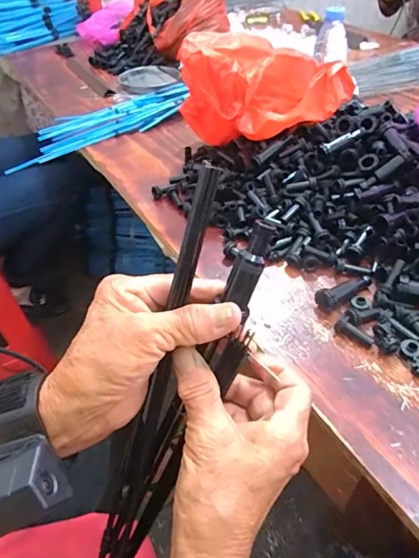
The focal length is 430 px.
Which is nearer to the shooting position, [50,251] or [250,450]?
[250,450]

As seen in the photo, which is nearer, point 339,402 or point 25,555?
point 339,402

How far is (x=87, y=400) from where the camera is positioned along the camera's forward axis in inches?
9.52

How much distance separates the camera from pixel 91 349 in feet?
0.81

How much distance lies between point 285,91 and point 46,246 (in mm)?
682

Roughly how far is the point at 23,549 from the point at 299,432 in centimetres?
35.5

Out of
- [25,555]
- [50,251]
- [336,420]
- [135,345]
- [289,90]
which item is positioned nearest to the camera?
[135,345]

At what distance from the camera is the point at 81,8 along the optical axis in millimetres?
1285

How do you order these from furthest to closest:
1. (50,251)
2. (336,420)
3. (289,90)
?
(50,251) > (289,90) > (336,420)

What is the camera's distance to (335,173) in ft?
1.79

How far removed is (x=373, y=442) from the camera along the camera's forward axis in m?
0.34

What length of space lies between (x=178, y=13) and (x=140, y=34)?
0.11m

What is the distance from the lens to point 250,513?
0.774 ft

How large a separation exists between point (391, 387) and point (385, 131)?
0.33 metres

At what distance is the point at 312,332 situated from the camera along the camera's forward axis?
0.42 meters

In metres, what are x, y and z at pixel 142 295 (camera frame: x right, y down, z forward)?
(-0.043, 0.011, 0.272)

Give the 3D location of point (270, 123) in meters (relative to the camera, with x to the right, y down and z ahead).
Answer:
(0.082, -0.210, 0.570)

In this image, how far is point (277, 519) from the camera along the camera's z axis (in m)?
1.00

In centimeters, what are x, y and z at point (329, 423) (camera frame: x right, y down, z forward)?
(9.9, 11.9, 35.6)

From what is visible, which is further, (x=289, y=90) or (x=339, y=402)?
(x=289, y=90)

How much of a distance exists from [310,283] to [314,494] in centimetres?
76.3

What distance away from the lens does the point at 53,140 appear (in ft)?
2.41

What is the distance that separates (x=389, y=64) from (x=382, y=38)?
0.30 metres
